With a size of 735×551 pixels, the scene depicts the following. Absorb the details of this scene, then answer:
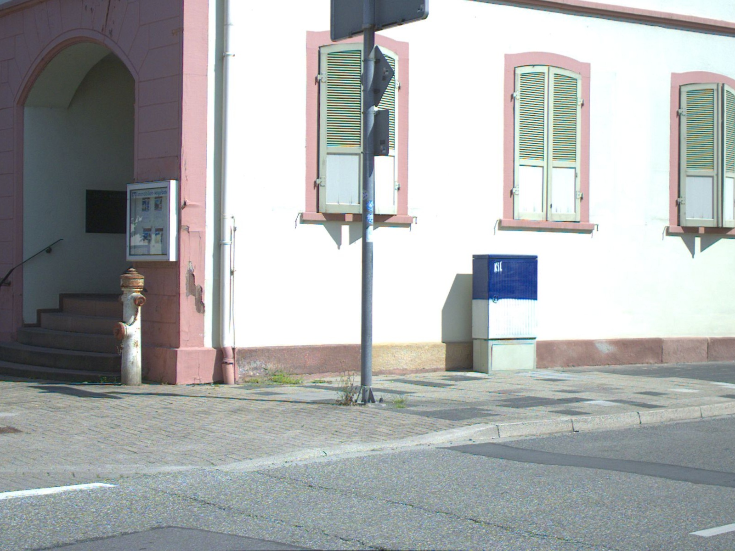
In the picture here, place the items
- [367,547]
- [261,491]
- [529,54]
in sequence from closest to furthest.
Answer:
[367,547] < [261,491] < [529,54]

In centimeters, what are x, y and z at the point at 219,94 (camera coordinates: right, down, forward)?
(-157, -190, 1662)

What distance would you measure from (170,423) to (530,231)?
6846mm

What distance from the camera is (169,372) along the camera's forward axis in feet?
55.0

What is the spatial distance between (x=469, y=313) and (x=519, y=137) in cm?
223

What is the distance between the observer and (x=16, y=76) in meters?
20.4

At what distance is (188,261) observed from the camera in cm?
1652

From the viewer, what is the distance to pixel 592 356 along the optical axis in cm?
1962

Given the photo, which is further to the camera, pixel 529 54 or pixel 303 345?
pixel 529 54

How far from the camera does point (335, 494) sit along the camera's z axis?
1041 centimetres

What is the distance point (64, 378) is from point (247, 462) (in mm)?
6166

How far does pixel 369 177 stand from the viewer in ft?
57.4

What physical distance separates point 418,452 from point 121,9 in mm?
7649

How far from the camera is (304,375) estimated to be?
1721 cm

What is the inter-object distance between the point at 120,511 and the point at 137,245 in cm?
1164

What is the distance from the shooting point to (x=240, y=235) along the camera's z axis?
16746 mm

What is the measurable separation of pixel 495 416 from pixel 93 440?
386cm

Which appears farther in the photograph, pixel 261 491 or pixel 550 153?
pixel 550 153

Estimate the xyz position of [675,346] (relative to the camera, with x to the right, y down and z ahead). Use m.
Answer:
(4.00, 0.92, 20.49)

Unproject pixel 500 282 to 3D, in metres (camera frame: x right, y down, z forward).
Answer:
(1.54, 0.08, 18.31)

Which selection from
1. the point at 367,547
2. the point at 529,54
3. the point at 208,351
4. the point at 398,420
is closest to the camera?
the point at 367,547

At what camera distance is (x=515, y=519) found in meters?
9.49

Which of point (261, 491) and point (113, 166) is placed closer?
point (261, 491)
